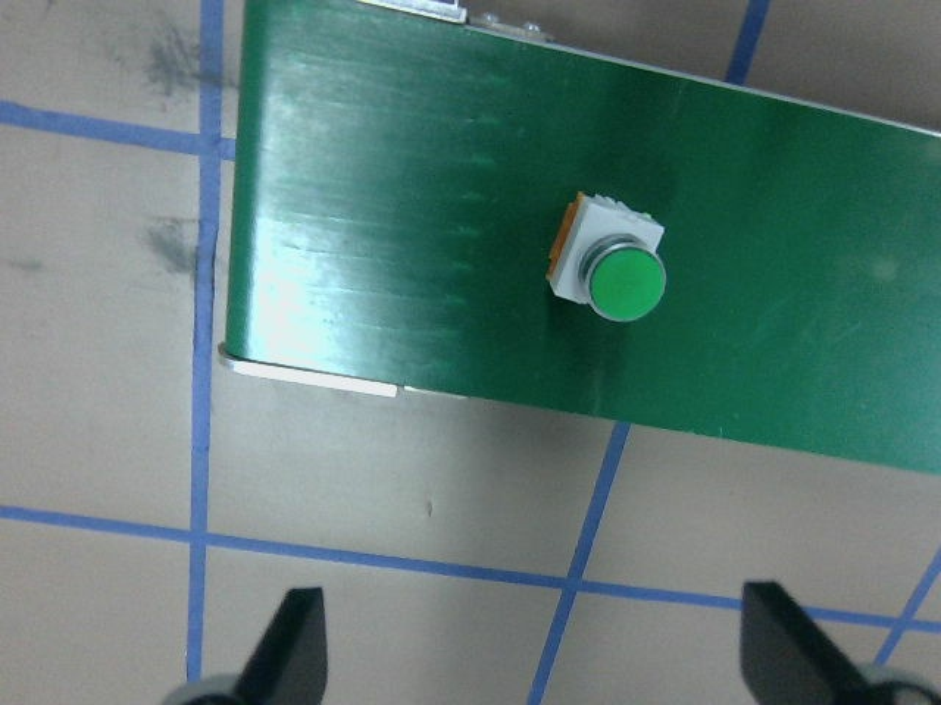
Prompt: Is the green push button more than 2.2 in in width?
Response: No.

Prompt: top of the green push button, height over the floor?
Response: 4.1 in.

